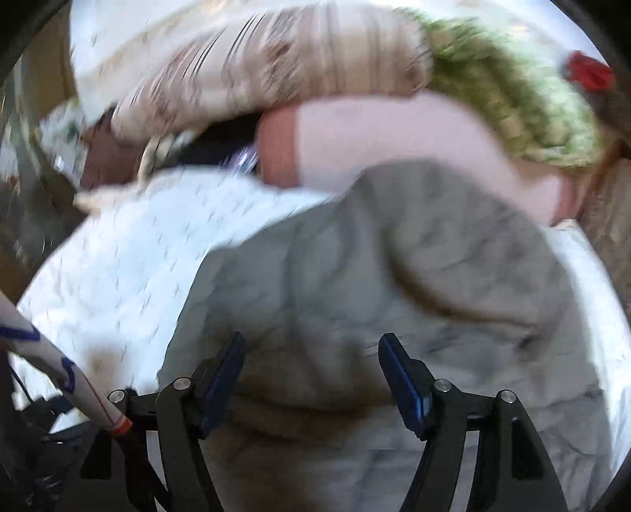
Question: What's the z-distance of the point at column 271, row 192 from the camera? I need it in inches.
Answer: 18.2 inches.

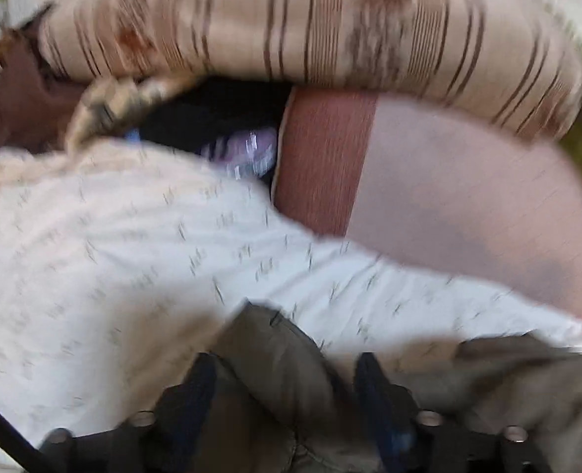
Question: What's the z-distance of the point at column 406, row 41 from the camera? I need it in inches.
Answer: 9.2 inches.

